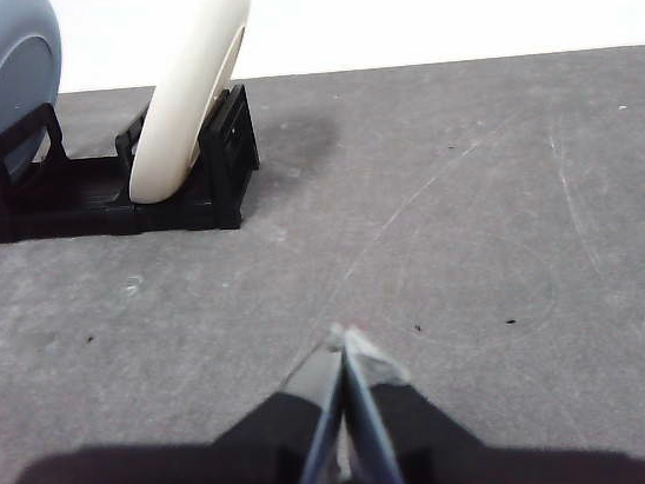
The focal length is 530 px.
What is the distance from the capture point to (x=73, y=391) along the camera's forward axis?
29.3 centimetres

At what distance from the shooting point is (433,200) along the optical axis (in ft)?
1.383

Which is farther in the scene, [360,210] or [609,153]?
[609,153]

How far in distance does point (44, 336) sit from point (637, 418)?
1.082 ft

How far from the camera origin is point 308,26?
727mm

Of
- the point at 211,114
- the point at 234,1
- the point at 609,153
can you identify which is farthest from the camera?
the point at 609,153

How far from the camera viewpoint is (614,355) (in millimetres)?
271

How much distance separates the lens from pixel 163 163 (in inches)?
13.95

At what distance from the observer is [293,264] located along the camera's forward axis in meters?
0.369

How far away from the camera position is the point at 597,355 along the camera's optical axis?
27.2 centimetres

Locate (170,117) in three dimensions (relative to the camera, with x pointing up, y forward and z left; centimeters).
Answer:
(7.7, 33.1, 9.3)

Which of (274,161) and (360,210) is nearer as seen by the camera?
(360,210)

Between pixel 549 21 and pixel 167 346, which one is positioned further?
pixel 549 21

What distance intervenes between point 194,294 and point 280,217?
10.5 centimetres

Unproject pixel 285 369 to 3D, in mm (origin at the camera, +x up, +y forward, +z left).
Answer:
(-69, 290, 20)

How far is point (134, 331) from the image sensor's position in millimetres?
329

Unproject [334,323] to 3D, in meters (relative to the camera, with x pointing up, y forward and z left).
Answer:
(-0.048, 0.316, -0.007)

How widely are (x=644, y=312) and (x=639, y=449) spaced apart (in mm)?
95

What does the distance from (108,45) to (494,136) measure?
553mm

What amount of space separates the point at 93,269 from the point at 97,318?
0.060 metres

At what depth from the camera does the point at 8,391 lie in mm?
298

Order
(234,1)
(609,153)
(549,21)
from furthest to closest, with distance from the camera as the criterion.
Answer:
(549,21)
(609,153)
(234,1)

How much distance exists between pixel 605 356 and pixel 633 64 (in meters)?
0.526
